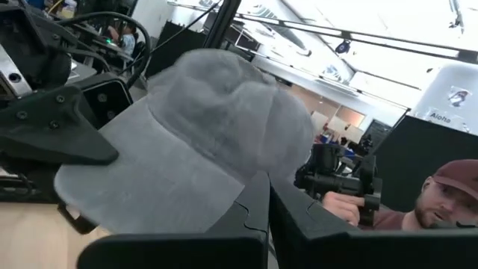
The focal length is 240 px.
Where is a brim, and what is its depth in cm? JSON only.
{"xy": [163, 191], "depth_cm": 14.4}
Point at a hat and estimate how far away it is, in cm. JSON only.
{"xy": [218, 127], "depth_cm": 15.9}
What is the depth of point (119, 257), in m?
0.04
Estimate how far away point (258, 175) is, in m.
0.10
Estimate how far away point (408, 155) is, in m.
1.75
